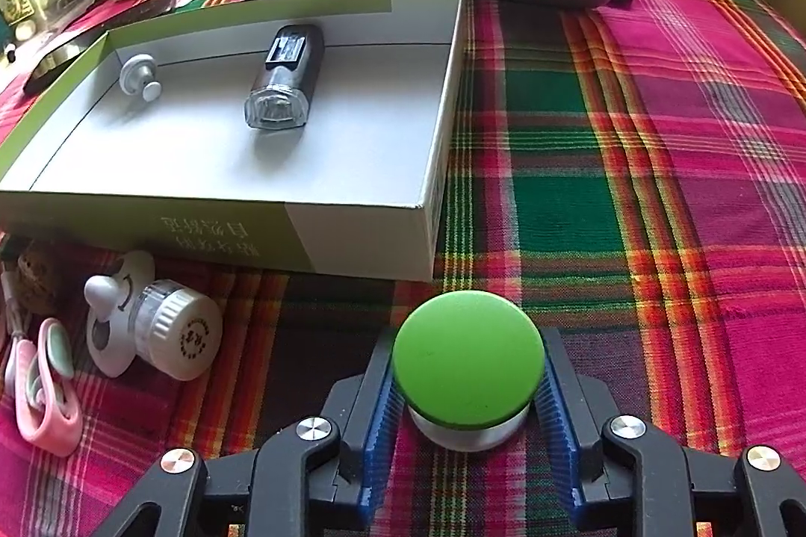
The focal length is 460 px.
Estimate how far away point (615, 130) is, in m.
0.19
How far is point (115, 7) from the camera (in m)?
0.36
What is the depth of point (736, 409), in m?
0.11
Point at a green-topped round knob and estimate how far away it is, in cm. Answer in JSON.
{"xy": [469, 356], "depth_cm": 9.7}
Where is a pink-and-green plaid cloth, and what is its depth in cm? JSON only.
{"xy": [664, 178], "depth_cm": 17.2}
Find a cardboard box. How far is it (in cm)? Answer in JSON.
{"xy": [104, 167], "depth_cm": 18.1}
